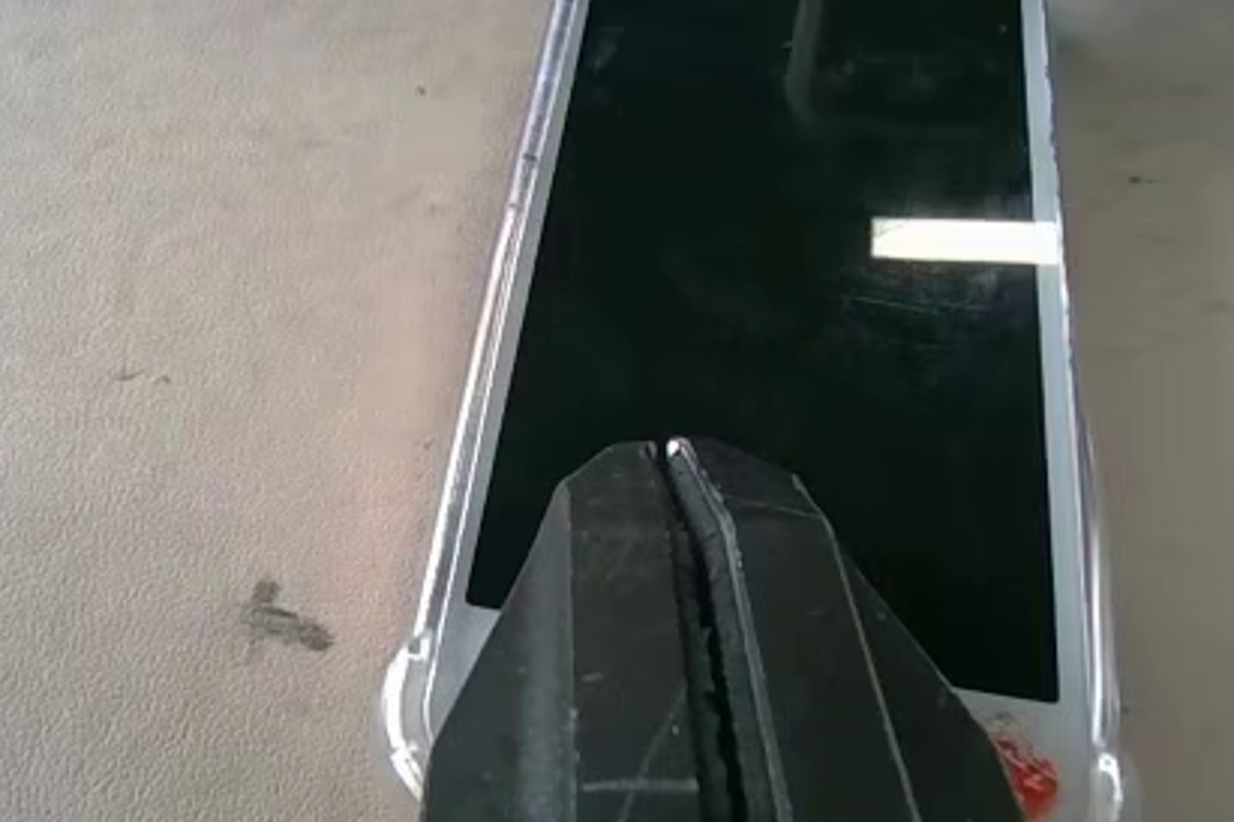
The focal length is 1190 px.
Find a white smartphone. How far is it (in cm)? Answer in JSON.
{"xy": [782, 229], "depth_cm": 13.0}
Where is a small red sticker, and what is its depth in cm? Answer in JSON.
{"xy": [1043, 784], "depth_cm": 10.1}
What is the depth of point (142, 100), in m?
0.134
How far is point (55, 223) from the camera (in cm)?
12.5
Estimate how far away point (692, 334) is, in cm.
12.3
